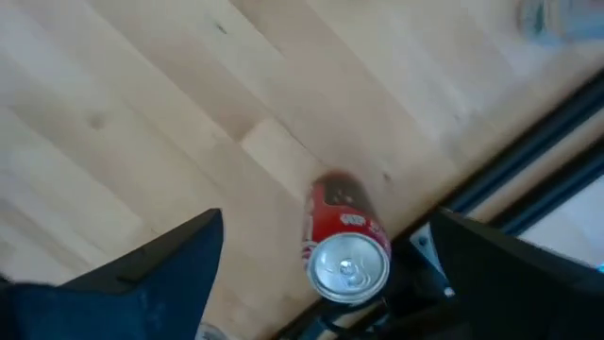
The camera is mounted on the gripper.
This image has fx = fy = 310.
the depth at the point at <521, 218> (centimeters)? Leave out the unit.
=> 30.2
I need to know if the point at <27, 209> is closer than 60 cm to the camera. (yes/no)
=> yes
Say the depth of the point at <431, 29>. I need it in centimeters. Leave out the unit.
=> 27.1
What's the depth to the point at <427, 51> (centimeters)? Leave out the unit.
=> 27.7
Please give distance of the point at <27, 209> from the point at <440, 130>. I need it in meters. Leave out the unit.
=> 0.453
